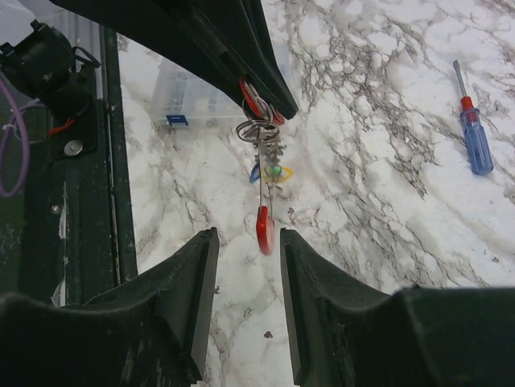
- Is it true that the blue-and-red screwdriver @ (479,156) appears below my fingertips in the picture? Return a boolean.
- False.
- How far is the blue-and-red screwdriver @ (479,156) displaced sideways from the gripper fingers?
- Close to 29.2cm to the right.
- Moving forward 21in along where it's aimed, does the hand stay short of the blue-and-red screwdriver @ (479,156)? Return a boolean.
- false
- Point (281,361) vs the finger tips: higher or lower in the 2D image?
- Point (281,361) is lower in the 2D image.
